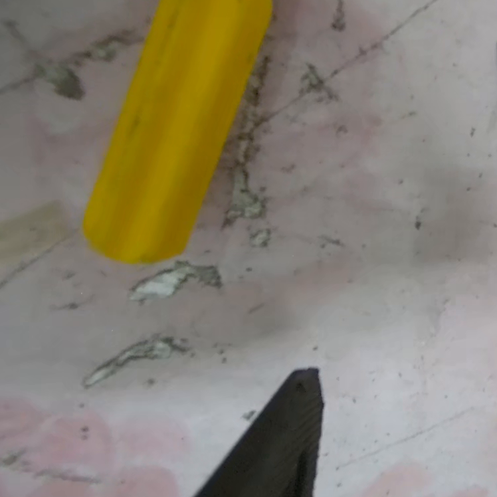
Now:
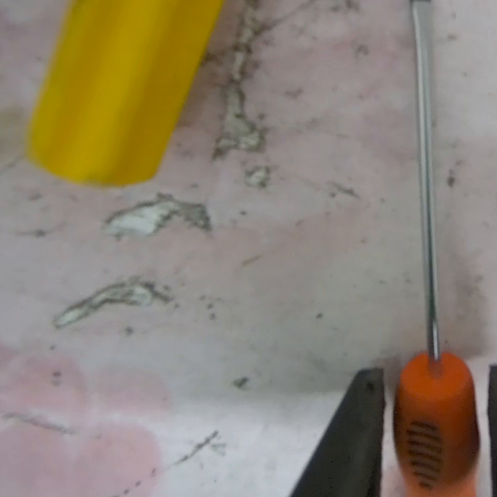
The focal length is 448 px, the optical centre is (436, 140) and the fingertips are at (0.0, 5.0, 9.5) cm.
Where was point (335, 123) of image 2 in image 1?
[323, 189]
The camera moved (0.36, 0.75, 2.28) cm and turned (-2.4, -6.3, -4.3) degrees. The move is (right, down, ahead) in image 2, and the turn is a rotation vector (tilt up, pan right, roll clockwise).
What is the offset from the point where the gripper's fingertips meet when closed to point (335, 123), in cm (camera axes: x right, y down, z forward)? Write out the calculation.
In image 1: (323, 189)
Lens distortion: small, but non-square pixels can throw off triangulation
Depth ≈ 8.4 cm
Right of the camera = (x - centre x) · depth / focal length = (335 - 436) · 8.4 / 448 = -1.9 cm
Down from the camera = (y - centre y) · depth / focal length = (123 - 140) · 8.4 / 448 = -0.3 cm
From the fingertips = (right, down, depth) - fingertips = (-1.9, -0.3, 8.4) - (0.0, 5.0, 9.5) = (-1.9, -5.3, -1.1) cm
If I closed now, would that point be between the fingertips? no
